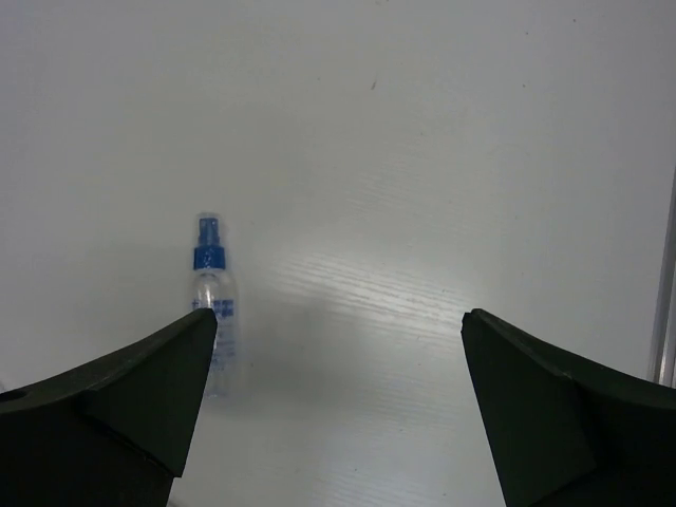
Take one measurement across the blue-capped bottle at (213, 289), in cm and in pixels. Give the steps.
Real size ≈ 13.4 cm
Edges: (207, 213), (222, 395)
Size in the image = √((222 - 207)² + (395 - 213)²) = 183 px
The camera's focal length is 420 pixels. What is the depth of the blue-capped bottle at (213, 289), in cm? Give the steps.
Distance = focal length · real size / size in the image = 420 · 13.4 / 183 = 30.8 cm
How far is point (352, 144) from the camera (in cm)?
33.6
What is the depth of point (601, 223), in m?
0.34
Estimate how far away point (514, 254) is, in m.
0.34
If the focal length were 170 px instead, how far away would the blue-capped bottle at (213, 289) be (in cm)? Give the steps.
Distance = focal length · real size / size in the image = 170 · 13.4 / 183 = 12.4 cm
